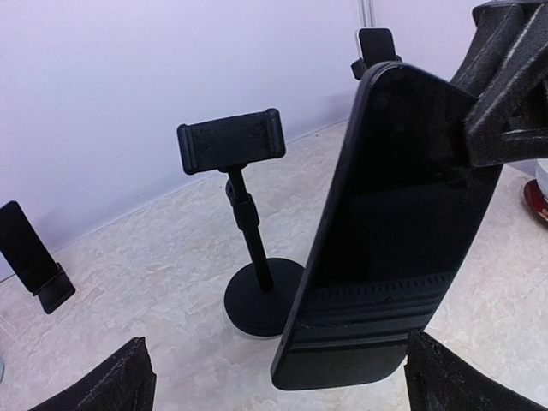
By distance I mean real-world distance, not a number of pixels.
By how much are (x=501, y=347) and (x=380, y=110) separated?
318 mm

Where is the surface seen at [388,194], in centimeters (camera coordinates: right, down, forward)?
(3.6, -0.4, 9.2)

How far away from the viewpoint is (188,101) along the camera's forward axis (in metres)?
0.586

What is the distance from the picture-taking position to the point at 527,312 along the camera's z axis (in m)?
0.254

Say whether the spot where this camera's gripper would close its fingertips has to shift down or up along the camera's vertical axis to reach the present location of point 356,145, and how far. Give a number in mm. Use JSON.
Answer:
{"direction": "up", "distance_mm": 68}

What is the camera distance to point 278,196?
0.541 meters

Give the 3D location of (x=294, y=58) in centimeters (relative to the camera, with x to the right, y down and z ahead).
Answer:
(4.8, -35.3, 66.7)

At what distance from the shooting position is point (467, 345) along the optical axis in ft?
0.826

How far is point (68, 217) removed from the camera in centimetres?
54.1

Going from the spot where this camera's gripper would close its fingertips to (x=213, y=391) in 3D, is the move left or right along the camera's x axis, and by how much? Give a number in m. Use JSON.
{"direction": "left", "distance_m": 0.064}

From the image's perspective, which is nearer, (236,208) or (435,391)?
(435,391)

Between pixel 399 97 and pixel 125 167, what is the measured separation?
60.5cm

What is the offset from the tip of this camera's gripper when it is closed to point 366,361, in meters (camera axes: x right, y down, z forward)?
(0.043, 0.023, 0.032)

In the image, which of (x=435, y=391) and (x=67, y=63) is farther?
(x=67, y=63)

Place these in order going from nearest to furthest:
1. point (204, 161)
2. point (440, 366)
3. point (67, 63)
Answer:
1. point (440, 366)
2. point (204, 161)
3. point (67, 63)

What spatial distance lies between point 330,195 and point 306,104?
2.296 feet

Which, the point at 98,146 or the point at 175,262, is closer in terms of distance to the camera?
the point at 175,262

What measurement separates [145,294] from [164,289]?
0.105ft

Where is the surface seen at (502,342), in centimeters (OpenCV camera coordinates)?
(24.6, 14.7, 23.9)

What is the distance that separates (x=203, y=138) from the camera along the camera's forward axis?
212mm

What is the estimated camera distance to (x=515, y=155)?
0.274ft

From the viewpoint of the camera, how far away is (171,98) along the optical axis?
56.4 centimetres

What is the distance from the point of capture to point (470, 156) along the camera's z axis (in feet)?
0.278

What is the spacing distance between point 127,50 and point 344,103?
578mm

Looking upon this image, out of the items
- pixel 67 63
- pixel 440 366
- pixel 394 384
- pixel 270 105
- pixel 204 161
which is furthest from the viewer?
pixel 270 105

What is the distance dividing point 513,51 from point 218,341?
357 millimetres

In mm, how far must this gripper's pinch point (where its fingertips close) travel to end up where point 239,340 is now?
248
